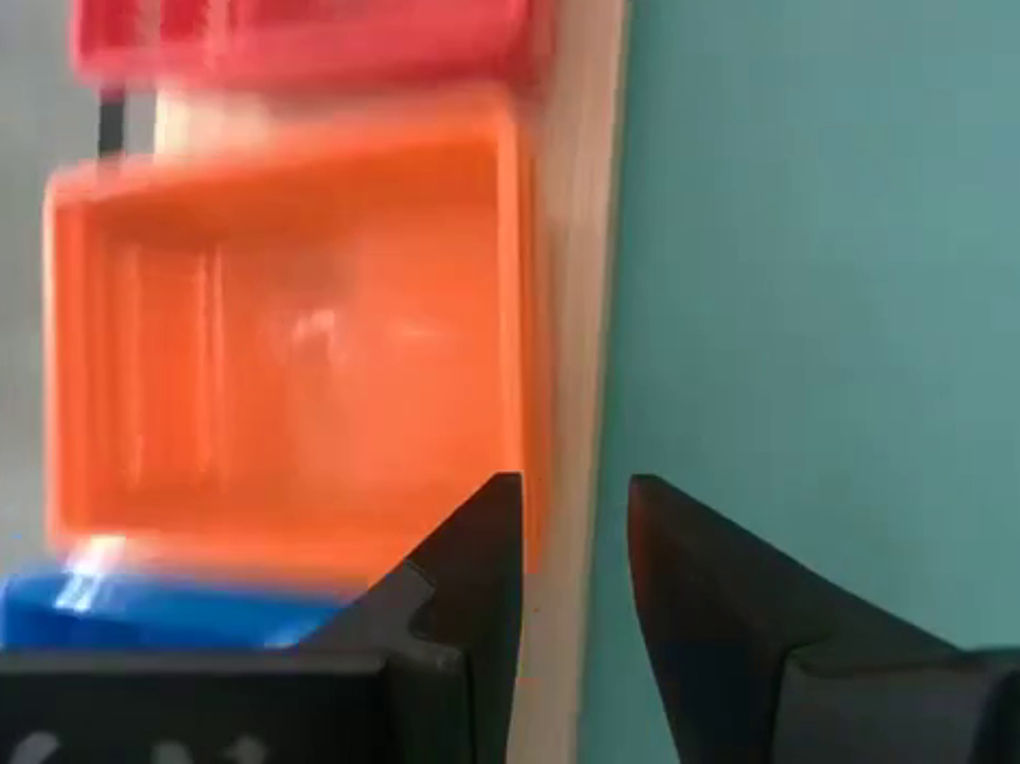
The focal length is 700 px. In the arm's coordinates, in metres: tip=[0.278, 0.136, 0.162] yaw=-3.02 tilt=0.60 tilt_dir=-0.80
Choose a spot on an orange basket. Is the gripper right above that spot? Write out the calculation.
Orange basket: pixel (297, 351)
Going straight down, the gripper lands at: (712, 479)
Offset right in the picture ≈ -0.147 m
Offset up in the picture ≈ 0.049 m
Picture right, in the arm's axes = (cos(yaw), sin(yaw)) = (cos(-3.02), sin(-3.02)) = (-0.993, -0.121)
Picture up, in the arm's axes = (-sin(yaw), cos(yaw)) = (0.121, -0.993)
Move = offset right * picture right + offset up * picture up = -0.147 * (-0.993, -0.121) + 0.049 * (0.121, -0.993) = (0.152, -0.031) m
New position = tip + move = (0.278, 0.136) + (0.152, -0.031) = (0.430, 0.105) m
Length of the move = sqrt(0.152^2 + (-0.031)^2) = 0.155 m
Lined up (within 0.02 m)? 0.155 >= 0.02, so no
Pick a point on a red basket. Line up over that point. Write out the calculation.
Red basket: pixel (163, 16)
Going straight down, the gripper lands at: (712, 479)
Offset right in the picture ≈ -0.168 m
Offset up in the picture ≈ 0.163 m
Picture right, in the arm's axes = (cos(yaw), sin(yaw)) = (cos(-3.02), sin(-3.02)) = (-0.993, -0.121)
Picture up, in the arm's axes = (-sin(yaw), cos(yaw)) = (0.121, -0.993)
Move = offset right * picture right + offset up * picture up = -0.168 * (-0.993, -0.121) + 0.163 * (0.121, -0.993) = (0.187, -0.142) m
New position = tip + move = (0.278, 0.136) + (0.187, -0.142) = (0.465, -0.006) m
Length of the move = sqrt(0.187^2 + (-0.142)^2) = 0.235 m
Lined up before the move (within 0.02 m)? 0.235 >= 0.02, so no
